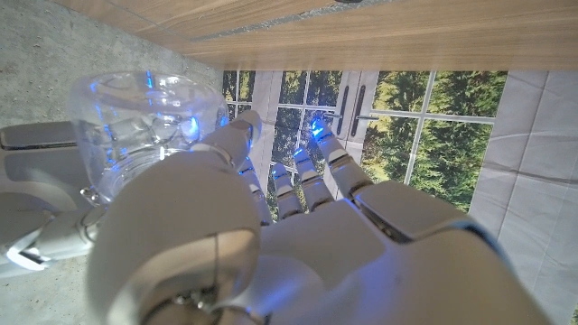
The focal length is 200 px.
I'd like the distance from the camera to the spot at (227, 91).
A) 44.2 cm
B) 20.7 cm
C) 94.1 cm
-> C
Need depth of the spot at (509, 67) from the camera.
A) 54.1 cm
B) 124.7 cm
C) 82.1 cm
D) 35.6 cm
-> D
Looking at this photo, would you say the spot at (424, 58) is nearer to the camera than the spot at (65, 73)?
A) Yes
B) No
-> A
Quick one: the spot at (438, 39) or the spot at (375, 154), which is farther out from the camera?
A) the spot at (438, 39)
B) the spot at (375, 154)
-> B
